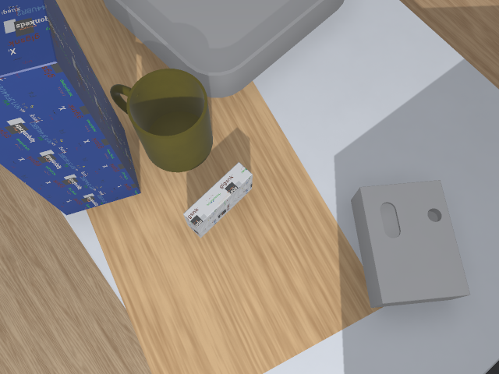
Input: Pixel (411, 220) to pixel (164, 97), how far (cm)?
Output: Approx. 30.0 centimetres.
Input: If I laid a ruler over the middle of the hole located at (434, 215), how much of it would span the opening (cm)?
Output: Approx. 1.5 centimetres.
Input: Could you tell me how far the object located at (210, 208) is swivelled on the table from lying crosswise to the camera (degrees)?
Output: Approx. 46°.
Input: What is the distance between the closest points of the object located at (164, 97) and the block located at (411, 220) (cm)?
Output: Approx. 17.2 centimetres.
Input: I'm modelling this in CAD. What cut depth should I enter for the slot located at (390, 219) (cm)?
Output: Approx. 0.3 centimetres.
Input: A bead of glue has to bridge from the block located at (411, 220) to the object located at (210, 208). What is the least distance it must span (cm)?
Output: Approx. 11.3 centimetres.
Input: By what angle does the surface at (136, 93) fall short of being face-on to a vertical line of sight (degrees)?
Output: Approx. 89°.
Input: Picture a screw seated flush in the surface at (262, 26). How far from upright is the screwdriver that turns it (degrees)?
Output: Approx. 0°.
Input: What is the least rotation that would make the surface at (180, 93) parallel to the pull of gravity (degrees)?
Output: Approx. 0°.
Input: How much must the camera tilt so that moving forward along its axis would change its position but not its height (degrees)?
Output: Approx. 70°.
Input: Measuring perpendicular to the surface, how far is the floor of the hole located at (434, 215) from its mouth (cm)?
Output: Approx. 1.0 centimetres.
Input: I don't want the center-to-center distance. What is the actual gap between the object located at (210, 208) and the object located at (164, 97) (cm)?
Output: Approx. 4.4 centimetres.
